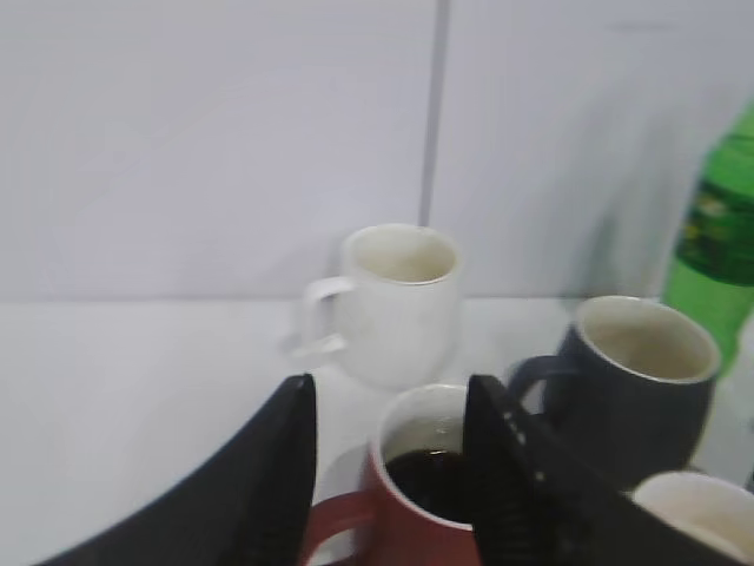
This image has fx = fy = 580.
What is the lateral distance, with direction, from the gripper tips to the green bottle seen at (710, 277) (millimeters)? Number only. Count right as positive. 210
Would moving the gripper 69 mm in its pointing direction leave it still before the cup seen at (629, 377)? Reply YES or NO. YES
Find the depth of the green bottle seen at (710, 277). I need it in millimeters. Number only. 375
